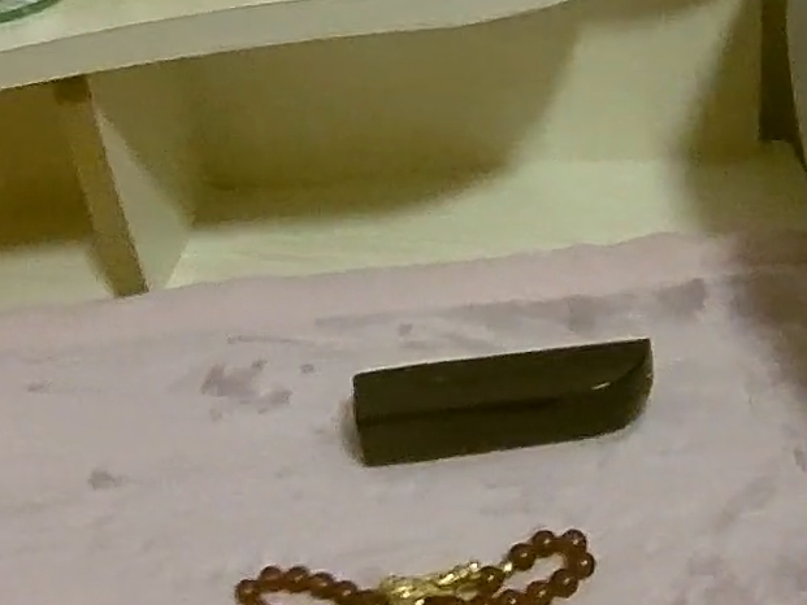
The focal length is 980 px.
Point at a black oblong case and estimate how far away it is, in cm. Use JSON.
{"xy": [503, 400], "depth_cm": 22.9}
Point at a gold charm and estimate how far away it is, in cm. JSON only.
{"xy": [419, 591], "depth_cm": 20.6}
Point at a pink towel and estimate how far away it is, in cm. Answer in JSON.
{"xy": [55, 491], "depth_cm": 24.6}
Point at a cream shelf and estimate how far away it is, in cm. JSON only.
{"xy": [159, 24], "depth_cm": 25.4}
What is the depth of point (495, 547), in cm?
21.2
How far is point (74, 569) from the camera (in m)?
0.223
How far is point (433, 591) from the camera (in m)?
0.205
